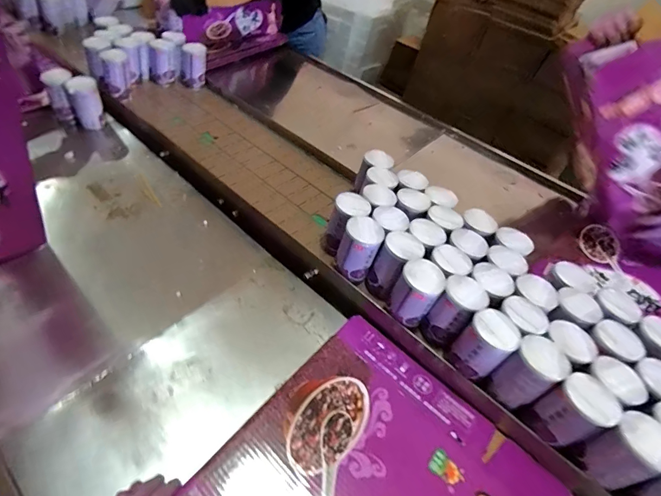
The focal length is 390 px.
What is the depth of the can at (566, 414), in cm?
53.3
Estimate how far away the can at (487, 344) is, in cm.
58.4
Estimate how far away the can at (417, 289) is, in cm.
63.5
